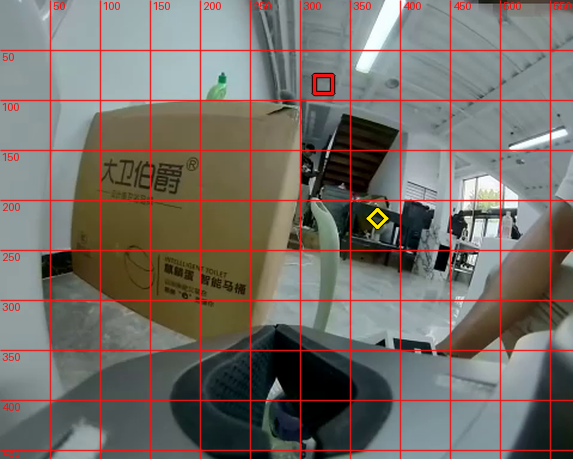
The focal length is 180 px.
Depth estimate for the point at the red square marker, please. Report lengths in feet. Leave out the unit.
8.6
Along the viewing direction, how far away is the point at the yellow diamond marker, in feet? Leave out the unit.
8.2
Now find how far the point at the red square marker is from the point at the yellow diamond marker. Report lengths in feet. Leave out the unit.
7.9
